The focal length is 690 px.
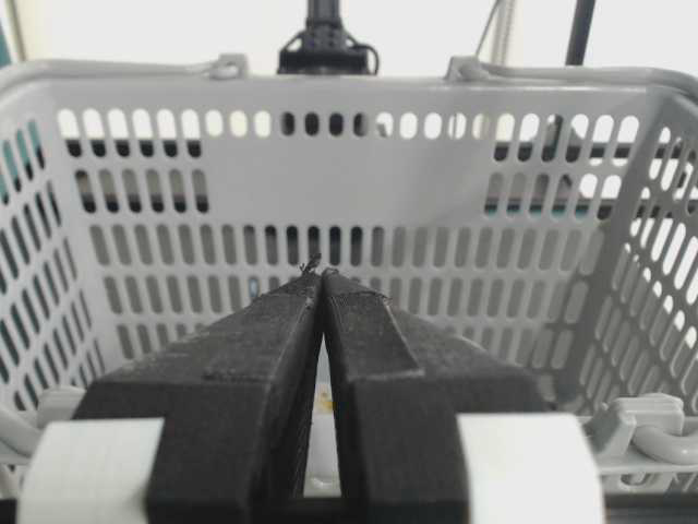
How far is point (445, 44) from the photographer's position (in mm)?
1148

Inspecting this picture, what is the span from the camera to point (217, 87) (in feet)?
1.270

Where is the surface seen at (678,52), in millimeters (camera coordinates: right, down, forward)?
(586, -350, 1180)

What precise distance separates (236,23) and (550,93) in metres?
0.844

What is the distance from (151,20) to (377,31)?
1.227 ft

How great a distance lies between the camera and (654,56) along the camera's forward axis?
46.56 inches

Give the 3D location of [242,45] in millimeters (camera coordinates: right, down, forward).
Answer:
(-155, -352, 1150)

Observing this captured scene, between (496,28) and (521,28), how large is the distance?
0.043 m

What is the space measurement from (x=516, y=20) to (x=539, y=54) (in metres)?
0.074

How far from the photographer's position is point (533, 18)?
3.757 feet

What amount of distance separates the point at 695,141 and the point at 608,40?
2.937 feet

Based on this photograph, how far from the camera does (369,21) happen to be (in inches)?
44.23

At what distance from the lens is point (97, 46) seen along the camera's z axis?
1.170 m

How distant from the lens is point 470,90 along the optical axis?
391 mm

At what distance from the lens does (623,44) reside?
1.172 m

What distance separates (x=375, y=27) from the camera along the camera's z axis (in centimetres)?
112.9

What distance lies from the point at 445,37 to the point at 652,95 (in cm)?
79.3

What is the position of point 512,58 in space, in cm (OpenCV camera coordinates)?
(29.8, -33.8, 117.7)
